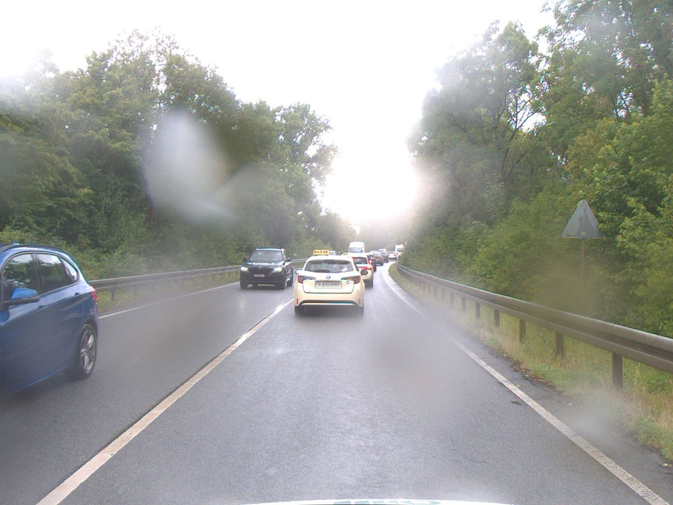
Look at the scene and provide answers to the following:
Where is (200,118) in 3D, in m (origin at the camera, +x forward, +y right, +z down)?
(44.10, -8.81, -8.29)

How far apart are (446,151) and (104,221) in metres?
15.3

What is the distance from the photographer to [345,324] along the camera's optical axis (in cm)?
1574

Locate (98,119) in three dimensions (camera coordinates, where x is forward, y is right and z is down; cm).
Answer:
(2908, -1011, -538)

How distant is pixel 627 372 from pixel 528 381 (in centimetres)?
119

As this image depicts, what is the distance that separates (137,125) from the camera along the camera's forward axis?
3295 cm

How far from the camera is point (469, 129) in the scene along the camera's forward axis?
3823 centimetres

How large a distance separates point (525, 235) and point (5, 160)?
52.2ft

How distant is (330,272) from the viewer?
52.8 feet

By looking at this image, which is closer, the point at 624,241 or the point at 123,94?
the point at 624,241

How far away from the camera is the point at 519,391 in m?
7.61

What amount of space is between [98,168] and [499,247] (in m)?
17.9

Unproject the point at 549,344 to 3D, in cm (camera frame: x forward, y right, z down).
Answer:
(1174, 370, 153)

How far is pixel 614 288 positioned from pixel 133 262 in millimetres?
19111

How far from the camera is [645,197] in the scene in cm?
1286

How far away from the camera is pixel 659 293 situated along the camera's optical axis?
8981 millimetres

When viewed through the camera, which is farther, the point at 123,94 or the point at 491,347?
the point at 123,94

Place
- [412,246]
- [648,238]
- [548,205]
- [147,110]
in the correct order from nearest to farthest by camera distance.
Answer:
[648,238] → [548,205] → [147,110] → [412,246]

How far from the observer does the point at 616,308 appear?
12590 millimetres

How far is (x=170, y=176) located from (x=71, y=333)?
28.3 meters

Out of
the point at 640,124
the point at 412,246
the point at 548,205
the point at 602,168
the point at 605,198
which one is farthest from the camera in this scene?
the point at 412,246

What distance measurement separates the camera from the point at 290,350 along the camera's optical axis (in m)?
10.8
